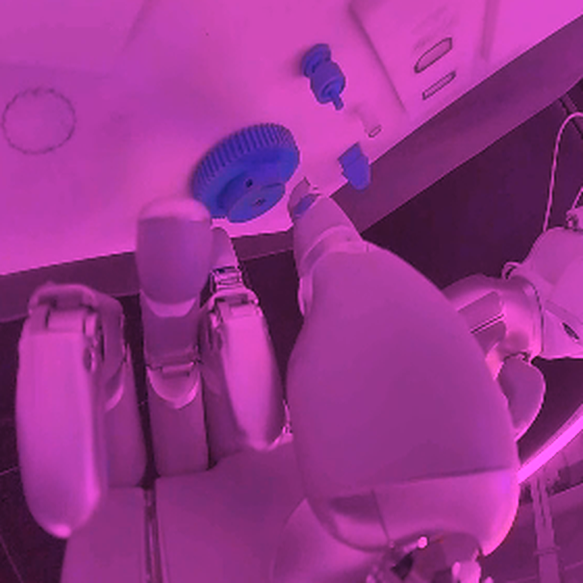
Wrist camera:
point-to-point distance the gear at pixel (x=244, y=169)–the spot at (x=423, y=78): 11.0 cm
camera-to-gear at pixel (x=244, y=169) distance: 12.6 cm
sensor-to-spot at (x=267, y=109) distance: 11.6 cm
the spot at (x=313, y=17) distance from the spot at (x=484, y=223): 63.8 cm
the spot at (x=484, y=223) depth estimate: 54.5 cm
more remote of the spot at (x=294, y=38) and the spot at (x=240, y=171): the spot at (x=240, y=171)
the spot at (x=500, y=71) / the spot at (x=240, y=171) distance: 23.6 cm
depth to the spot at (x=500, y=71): 17.3 cm
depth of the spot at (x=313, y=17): 8.0 cm
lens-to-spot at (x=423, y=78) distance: 13.1 cm
